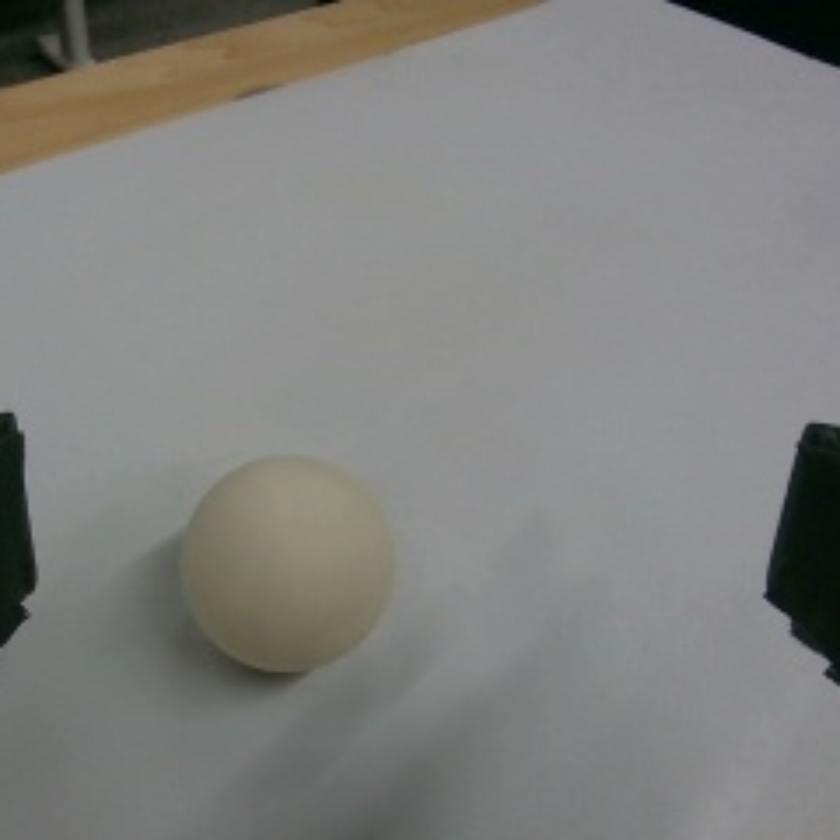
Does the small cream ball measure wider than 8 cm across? No
